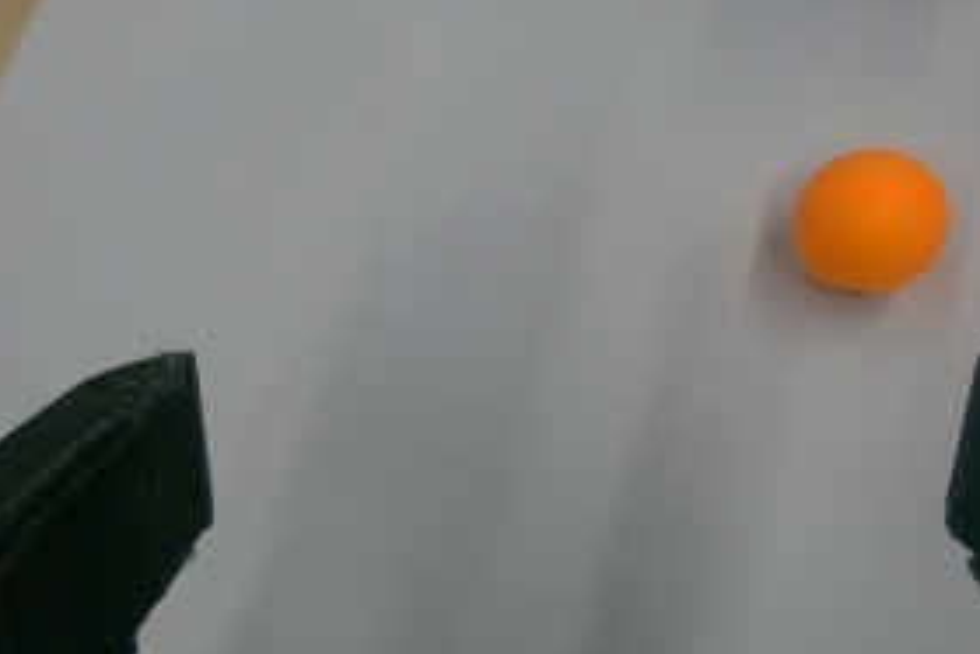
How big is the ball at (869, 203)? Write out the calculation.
Actual span ~ 3.8 cm
Endpoints: (869, 148), (869, 292)
Span in pixels = 292 - 148 = 144 px
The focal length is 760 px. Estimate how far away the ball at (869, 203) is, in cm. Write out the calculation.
Depth = focal length * actual span / span in pixels = 760 * 3.8 / 144 = 20.1 cm
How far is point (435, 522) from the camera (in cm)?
23.8
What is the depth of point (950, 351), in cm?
21.5
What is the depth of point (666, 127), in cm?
26.2
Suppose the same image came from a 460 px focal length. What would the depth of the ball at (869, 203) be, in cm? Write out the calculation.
Depth = focal length * actual span / span in pixels = 460 * 3.8 / 144 = 12.1 cm
